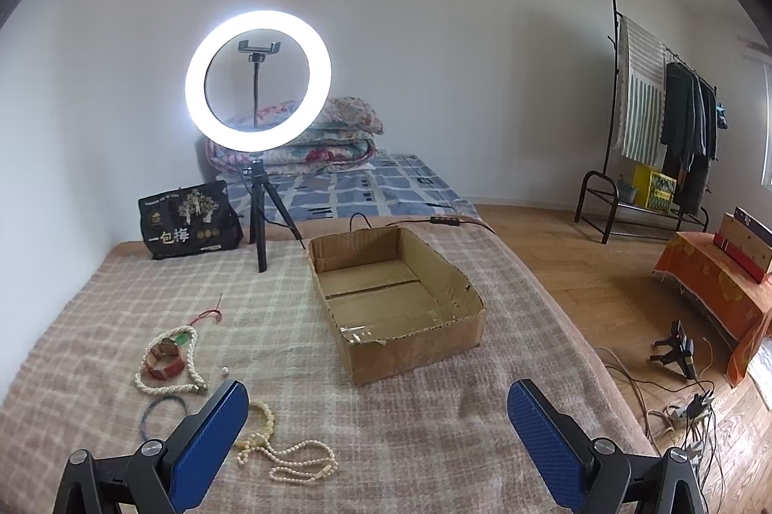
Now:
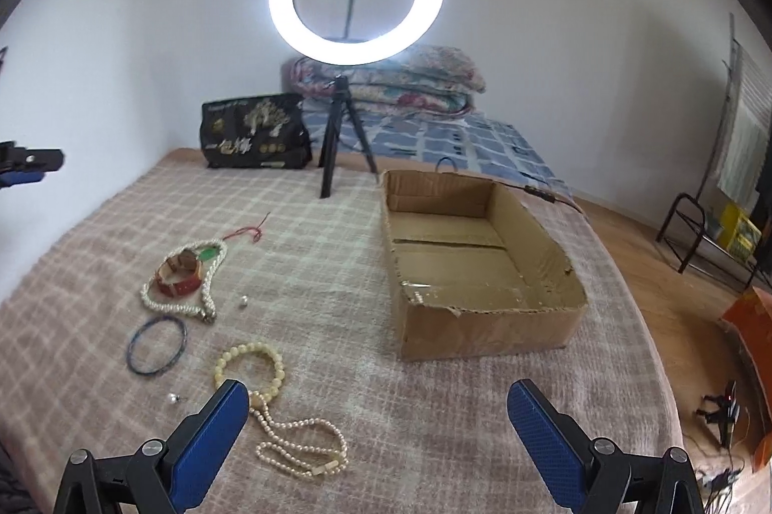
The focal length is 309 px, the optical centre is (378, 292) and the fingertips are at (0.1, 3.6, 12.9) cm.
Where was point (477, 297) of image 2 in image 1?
[402, 326]
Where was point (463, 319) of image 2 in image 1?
[388, 345]
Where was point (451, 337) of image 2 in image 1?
[384, 361]
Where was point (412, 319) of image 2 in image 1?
[354, 355]
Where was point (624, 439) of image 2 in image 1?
[550, 398]
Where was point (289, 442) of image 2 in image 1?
[292, 462]
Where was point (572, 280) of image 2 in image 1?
[472, 293]
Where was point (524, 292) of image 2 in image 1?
[439, 312]
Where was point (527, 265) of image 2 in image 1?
[437, 290]
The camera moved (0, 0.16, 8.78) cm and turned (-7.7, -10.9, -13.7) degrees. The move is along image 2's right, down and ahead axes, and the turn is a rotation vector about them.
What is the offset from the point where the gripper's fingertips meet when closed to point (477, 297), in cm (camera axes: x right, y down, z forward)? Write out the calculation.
In image 1: (402, 326)
Lens distortion: too large to triangulate
Estimated depth ≈ 29.3 cm
Right of the camera ≈ 9.8 cm
Down from the camera ≈ 0.5 cm
Offset = (right, down, depth) - fingertips = (9.8, 0.5, 29.3) - (0.1, 3.6, 12.9) = (9.7, -3.1, 16.4) cm
Between the fingers? no
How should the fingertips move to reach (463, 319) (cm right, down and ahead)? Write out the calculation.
In image 1: (388, 345)
Lens distortion: too large to triangulate
Estimated depth ≈ 20.3 cm
Right of the camera ≈ 5.8 cm
Down from the camera ≈ 1.8 cm
Offset = (right, down, depth) - fingertips = (5.8, 1.8, 20.3) - (0.1, 3.6, 12.9) = (5.7, -1.8, 7.4) cm
Between the fingers? no
